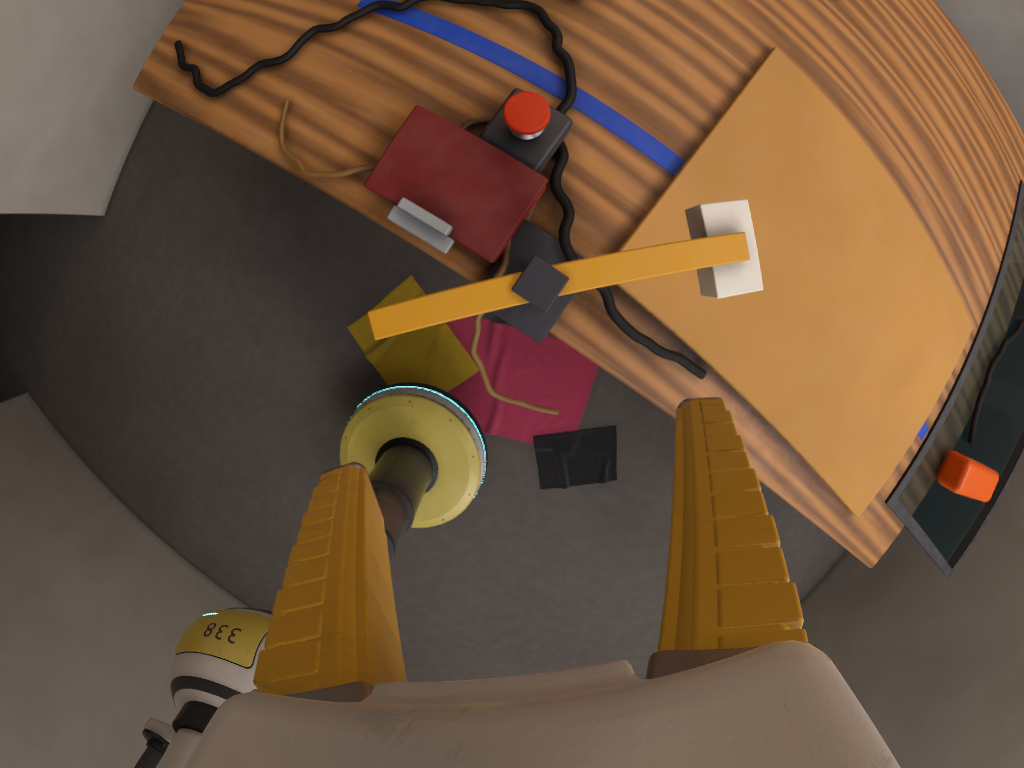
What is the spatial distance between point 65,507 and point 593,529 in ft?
8.82

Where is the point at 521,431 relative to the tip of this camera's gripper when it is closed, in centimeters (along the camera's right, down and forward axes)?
(2.9, 13.4, 133.7)

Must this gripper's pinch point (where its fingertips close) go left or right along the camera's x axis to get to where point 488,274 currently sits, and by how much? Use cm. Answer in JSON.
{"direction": "left", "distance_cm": 3.8}

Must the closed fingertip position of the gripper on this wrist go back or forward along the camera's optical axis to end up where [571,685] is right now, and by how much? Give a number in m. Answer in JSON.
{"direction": "back", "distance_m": 0.120}

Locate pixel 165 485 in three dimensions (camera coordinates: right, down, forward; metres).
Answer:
(-1.718, 0.503, 1.624)

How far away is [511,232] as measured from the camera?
0.55 meters

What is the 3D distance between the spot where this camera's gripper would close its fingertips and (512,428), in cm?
134.1

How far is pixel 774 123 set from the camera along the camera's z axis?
527 millimetres

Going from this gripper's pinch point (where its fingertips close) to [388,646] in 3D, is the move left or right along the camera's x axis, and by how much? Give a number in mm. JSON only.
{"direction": "left", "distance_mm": 32}

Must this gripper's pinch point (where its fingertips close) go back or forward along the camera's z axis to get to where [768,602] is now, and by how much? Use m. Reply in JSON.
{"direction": "back", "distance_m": 0.111}

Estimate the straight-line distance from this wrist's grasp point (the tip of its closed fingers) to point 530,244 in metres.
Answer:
0.48

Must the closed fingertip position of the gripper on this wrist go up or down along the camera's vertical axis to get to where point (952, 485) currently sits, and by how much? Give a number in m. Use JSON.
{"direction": "down", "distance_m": 0.211}

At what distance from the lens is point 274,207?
1.32 m

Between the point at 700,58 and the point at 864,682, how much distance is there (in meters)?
2.27

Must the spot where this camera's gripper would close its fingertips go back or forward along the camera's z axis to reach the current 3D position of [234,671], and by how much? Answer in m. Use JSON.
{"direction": "forward", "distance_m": 0.175}

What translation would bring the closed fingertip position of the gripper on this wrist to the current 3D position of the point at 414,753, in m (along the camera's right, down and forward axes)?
(-0.015, 0.008, -0.131)

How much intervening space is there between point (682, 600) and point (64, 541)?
263.0 cm

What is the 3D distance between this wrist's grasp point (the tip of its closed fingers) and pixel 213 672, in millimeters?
486

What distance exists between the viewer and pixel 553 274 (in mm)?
388

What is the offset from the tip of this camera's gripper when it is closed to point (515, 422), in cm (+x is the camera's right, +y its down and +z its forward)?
(0.8, 10.2, 133.0)
